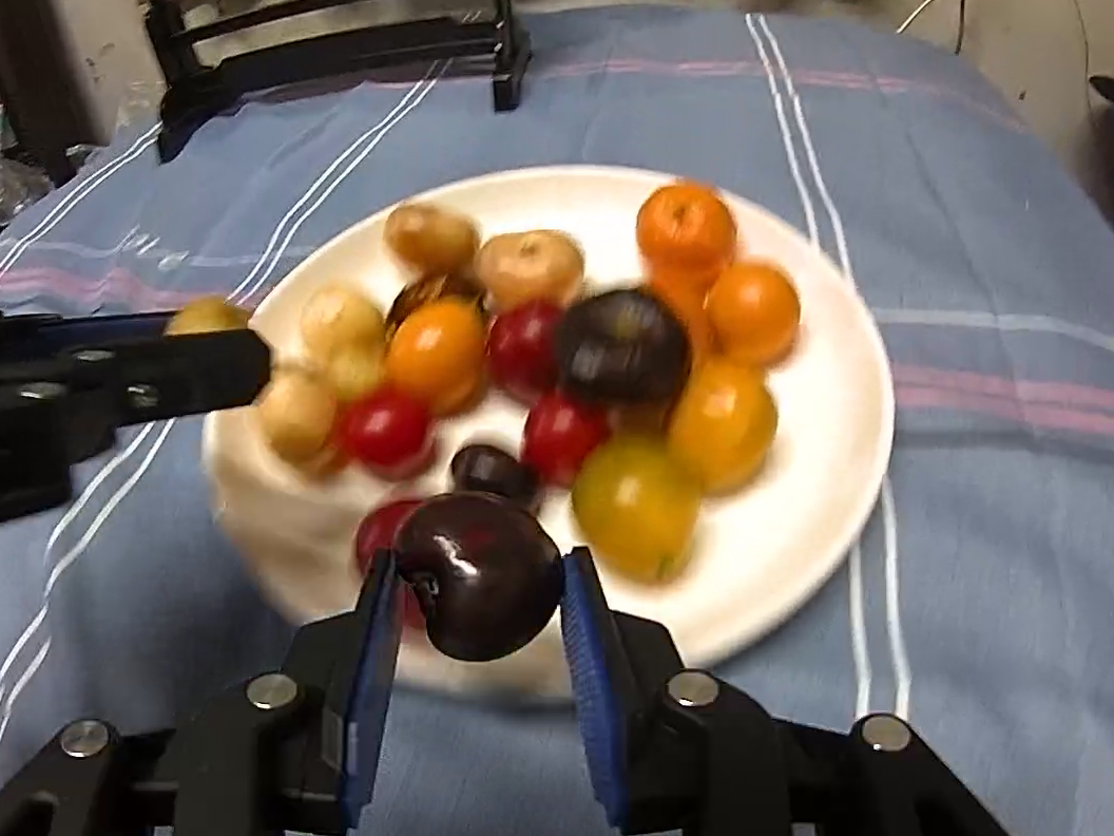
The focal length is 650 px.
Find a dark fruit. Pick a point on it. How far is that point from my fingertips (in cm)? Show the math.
Where the fingertips would meet: pixel (491, 583), depth ≈ 12.9 cm
Dark fruit: pixel (484, 573), depth ≈ 10.9 cm
Ahead = object depth - fingertip depth = 10.9 - 12.9 = -2.0 cm
Right of the fingertips ≈ -0.1 cm
Down from the fingertips ≈ -0.8 cm
Total distance = √(ahead² + right² + down²) = √((-2.0)² + (-0.1)² + (-0.8)²) = 2.2 cm
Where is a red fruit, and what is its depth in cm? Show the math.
Pixel: (520, 340)
Opposite edges: (518, 398), (527, 302)
Apparent span = √((527 - 518)² + (398 - 302)²) = 96 px
Actual span ≈ 3.5 cm
Depth = focal length · actual span / apparent span = 650 · 3.5 / 96 = 23.7 cm
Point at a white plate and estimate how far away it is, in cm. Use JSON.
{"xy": [771, 540], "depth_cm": 18.4}
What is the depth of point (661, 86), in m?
0.436
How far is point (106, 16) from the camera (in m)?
1.194
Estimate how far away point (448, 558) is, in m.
0.110
